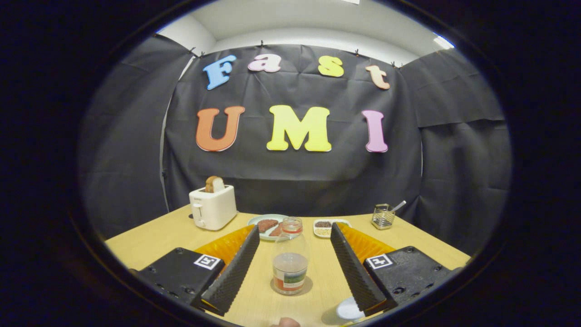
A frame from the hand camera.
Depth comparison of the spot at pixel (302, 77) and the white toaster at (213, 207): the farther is the spot at pixel (302, 77).
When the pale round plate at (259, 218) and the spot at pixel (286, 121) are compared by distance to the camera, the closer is the pale round plate at (259, 218).
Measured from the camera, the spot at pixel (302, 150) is 29 in away.
